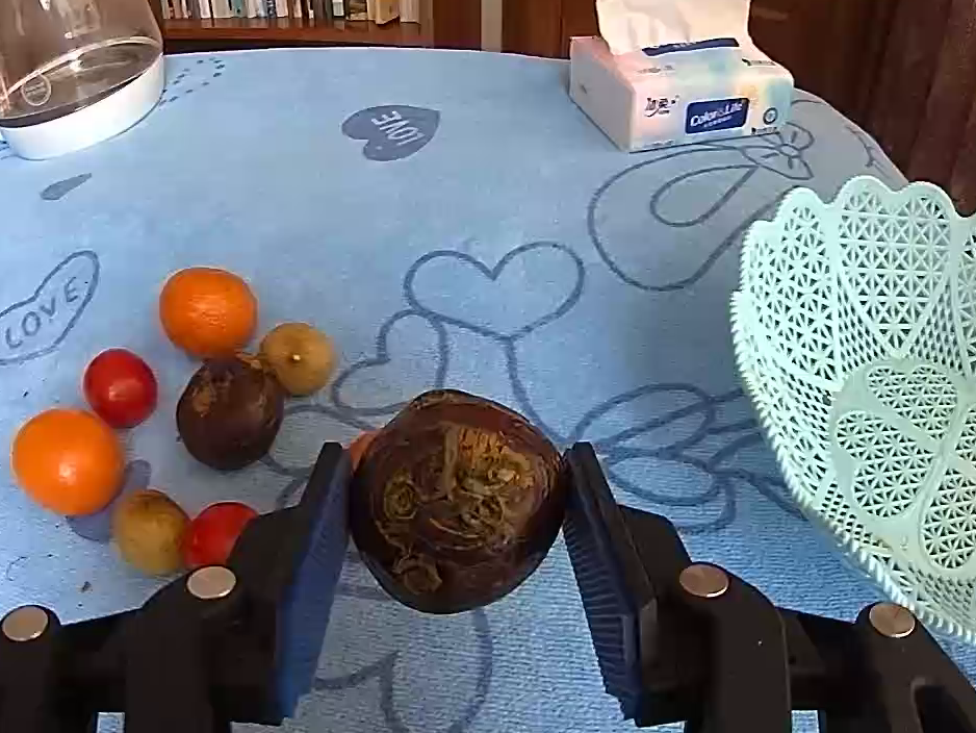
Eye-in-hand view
Does the dark brown round fruit located at (457,505) stretch wider than 0.1 metres? (yes/no)
no
quick check: the dark brown round fruit located at (457,505) or the basket located at (970,422) closer to cam?
dark brown round fruit
